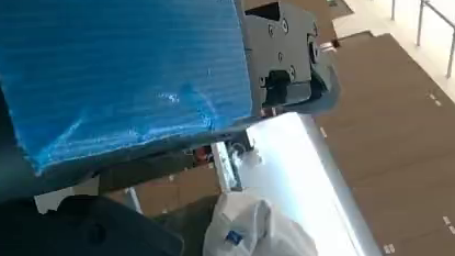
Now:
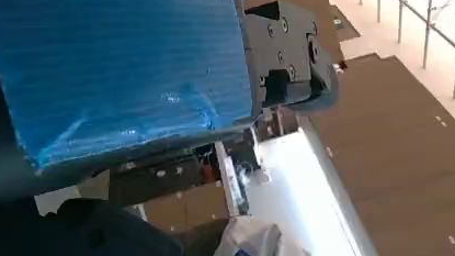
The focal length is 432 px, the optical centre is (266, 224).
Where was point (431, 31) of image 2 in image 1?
[425, 7]
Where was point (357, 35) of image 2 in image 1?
[350, 12]
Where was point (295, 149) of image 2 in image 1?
[288, 131]
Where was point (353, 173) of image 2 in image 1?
[347, 153]
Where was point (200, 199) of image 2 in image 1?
[192, 182]
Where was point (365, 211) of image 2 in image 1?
[359, 192]
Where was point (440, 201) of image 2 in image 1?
[434, 181]
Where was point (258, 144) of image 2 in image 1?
[250, 125]
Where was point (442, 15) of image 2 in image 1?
out of view
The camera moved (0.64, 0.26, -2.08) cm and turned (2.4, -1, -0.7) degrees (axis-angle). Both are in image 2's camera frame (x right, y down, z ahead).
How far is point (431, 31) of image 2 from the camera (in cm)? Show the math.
Same point in image 1: (425, 7)
Lens distortion: small
Without the rotation = (425, 7) rotated by (-2.4, 1, 0.7) degrees = (433, 30)
Parallax in x = 433 - 431 = 2 px, too small to triangulate
Estimated depth ~ 380.4 cm
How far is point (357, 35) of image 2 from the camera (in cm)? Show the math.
Same point in image 1: (350, 12)
Lens distortion: small
Without the rotation = (350, 12) rotated by (-2.4, 1, 0.7) degrees = (359, 34)
Parallax in x = 359 - 357 = 2 px, too small to triangulate
Estimated depth ~ 418.2 cm
